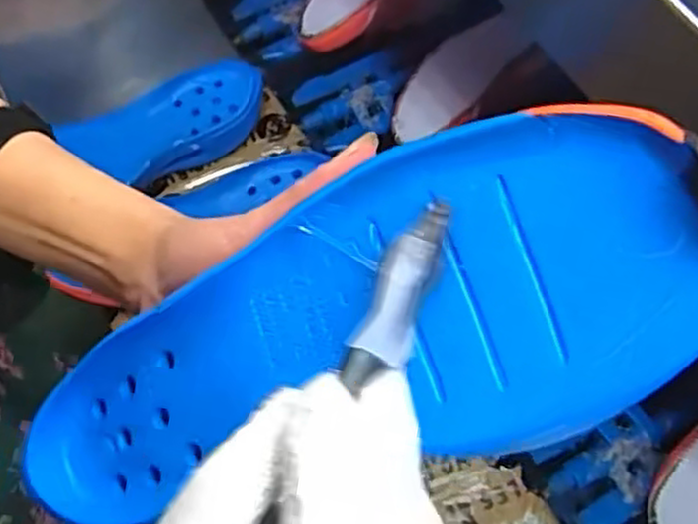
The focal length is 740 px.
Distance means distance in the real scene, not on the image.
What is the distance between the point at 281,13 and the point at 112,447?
2.058ft

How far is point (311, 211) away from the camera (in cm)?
26.4

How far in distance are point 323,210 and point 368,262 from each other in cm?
2.6

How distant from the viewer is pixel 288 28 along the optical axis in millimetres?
815

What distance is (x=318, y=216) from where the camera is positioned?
265 millimetres

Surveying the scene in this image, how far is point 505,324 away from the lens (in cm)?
23.0

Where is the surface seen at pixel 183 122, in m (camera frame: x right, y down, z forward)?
(-0.161, -0.134, 0.708)

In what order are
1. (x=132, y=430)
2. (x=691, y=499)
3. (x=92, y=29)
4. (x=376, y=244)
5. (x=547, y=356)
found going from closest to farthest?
(x=547, y=356) → (x=376, y=244) → (x=132, y=430) → (x=691, y=499) → (x=92, y=29)

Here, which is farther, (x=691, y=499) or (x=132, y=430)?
(x=691, y=499)

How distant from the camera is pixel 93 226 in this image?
32.7 cm

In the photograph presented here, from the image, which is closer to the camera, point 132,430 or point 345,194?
point 345,194

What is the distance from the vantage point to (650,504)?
61.8 centimetres

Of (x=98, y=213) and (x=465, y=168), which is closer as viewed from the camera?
(x=465, y=168)

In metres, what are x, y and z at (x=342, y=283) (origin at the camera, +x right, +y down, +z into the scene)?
(-0.003, 0.008, 0.261)

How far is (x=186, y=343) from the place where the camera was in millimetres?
290

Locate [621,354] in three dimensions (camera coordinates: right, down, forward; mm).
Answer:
(74, 25, 209)

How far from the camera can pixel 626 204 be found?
0.210 metres

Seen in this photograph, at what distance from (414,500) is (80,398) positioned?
16.5cm

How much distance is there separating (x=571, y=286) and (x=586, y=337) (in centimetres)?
1.5

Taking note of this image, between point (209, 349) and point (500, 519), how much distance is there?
381mm

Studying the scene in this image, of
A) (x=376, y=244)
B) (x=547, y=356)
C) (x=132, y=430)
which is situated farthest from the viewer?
(x=132, y=430)

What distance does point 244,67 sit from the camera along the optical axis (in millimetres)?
707

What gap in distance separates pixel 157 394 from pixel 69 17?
69.0cm
